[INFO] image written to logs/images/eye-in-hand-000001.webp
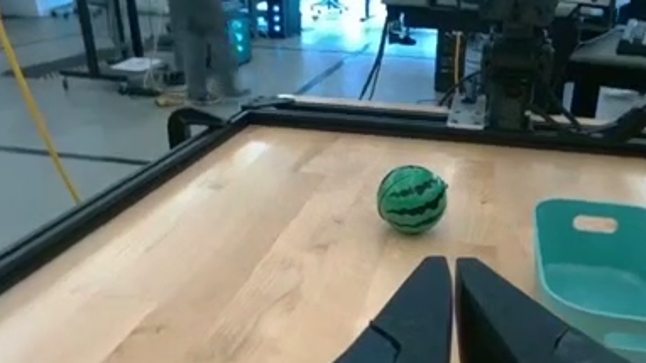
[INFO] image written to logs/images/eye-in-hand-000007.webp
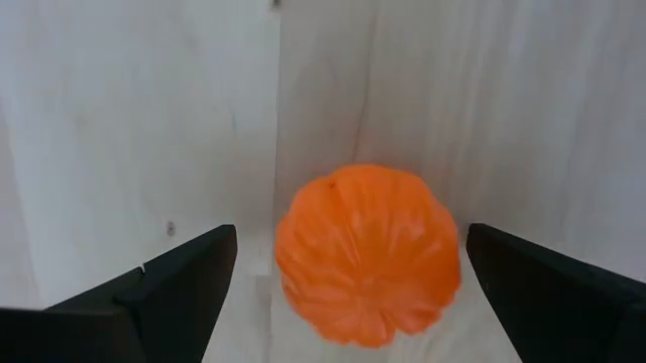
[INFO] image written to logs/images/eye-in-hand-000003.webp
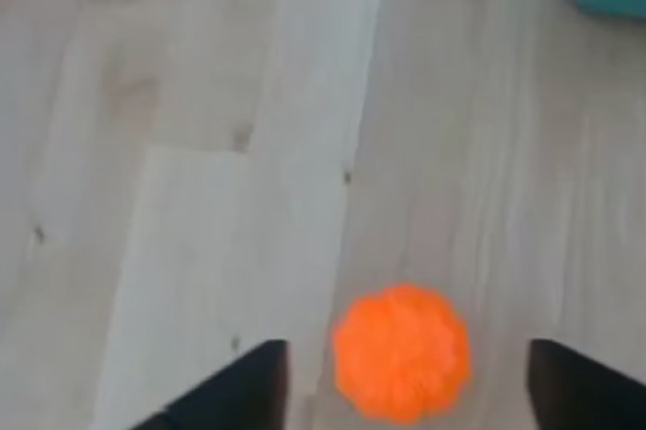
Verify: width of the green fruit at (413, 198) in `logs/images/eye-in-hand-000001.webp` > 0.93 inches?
yes

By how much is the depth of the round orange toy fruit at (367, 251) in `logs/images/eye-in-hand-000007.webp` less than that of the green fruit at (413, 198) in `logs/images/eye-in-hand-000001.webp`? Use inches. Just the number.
15.0

